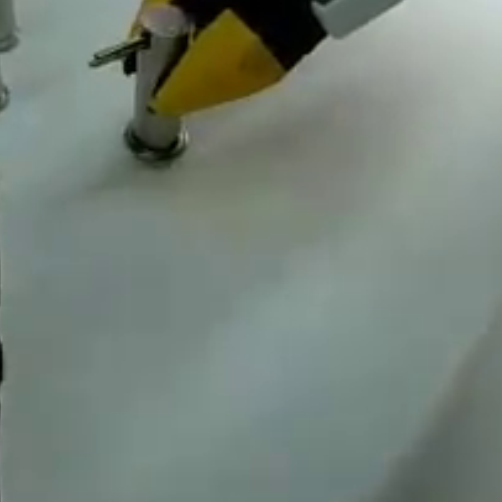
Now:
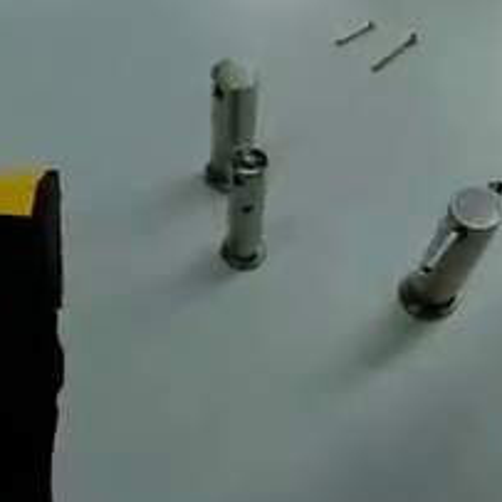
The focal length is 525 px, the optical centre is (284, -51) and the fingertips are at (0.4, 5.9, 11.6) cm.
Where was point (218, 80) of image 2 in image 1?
out of view
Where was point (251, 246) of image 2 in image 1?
out of view
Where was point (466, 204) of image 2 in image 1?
[156, 23]
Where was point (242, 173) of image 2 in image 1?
out of view
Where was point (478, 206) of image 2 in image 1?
[162, 18]
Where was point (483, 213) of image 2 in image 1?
[166, 22]
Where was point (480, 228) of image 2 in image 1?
[164, 43]
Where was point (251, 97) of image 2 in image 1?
out of view
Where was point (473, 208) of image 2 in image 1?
[157, 19]
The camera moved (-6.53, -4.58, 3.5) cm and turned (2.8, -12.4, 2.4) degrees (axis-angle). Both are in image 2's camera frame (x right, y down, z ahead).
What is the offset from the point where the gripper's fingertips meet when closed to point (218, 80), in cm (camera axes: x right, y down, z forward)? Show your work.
Match in image 1: out of view, so can't triangulate
Estimated depth ≈ 20.5 cm
Right of the camera ≈ -2.6 cm
Down from the camera ≈ 5.3 cm
From the fingertips = (right, down, depth) - fingertips = (-2.6, 5.3, 20.5) - (0.4, 5.9, 11.6) = (-3.0, -0.6, 8.9) cm
If I closed now, would that point be between the fingertips? no
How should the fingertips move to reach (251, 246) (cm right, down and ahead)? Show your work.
Match in image 1: out of view, so can't triangulate
Estimated depth ≈ 18.6 cm
Right of the camera ≈ -1.4 cm
Down from the camera ≈ 11.9 cm
From the fingertips = (right, down, depth) - fingertips = (-1.4, 11.9, 18.6) - (0.4, 5.9, 11.6) = (-1.8, 6.0, 7.0) cm
If I closed now, would that point be between the fingertips? no
